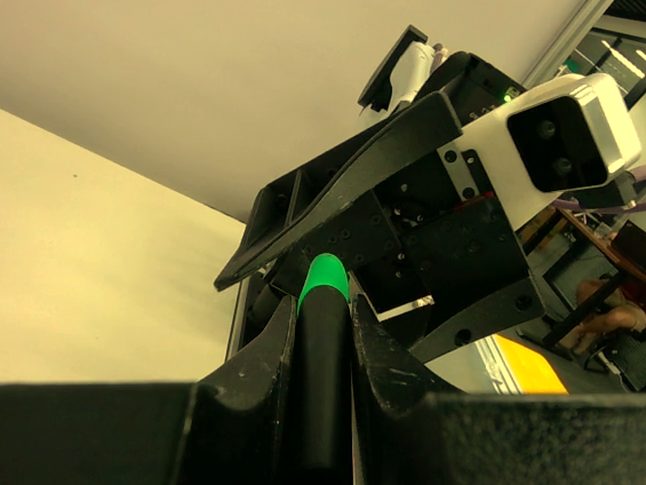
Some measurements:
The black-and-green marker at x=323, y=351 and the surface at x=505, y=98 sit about 21.2cm from each other.
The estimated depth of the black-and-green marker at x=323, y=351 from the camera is 10.6cm.
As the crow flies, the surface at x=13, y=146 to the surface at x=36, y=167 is 4.8cm.
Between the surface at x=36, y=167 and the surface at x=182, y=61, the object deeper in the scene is the surface at x=182, y=61.
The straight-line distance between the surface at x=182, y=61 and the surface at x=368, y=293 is 61.6cm.
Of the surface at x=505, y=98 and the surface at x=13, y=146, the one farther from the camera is the surface at x=13, y=146.
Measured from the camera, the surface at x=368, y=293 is 25.4cm away.
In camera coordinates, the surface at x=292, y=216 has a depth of 19.0cm.
